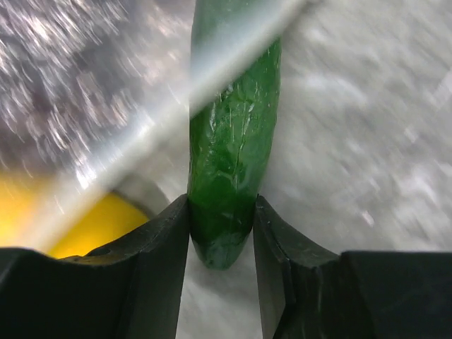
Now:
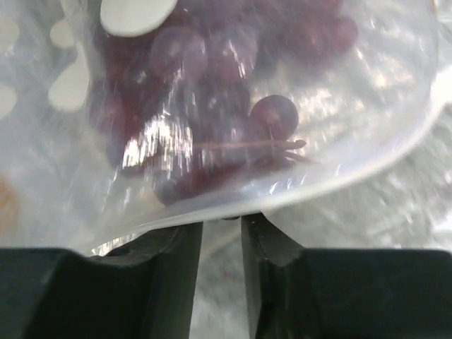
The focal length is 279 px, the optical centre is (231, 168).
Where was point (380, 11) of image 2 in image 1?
out of view
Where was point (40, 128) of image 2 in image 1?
out of view
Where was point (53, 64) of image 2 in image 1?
out of view
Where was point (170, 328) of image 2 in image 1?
on the gripper
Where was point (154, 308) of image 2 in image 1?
on the gripper
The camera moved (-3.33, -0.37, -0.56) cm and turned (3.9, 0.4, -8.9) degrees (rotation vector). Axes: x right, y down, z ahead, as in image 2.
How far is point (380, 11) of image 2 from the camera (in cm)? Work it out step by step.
In image 1: out of view, so can't triangulate
Depth by eye ≈ 17.0 cm
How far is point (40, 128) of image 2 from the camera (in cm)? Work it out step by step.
In image 1: out of view, so can't triangulate
Depth by eye ≈ 17.0 cm
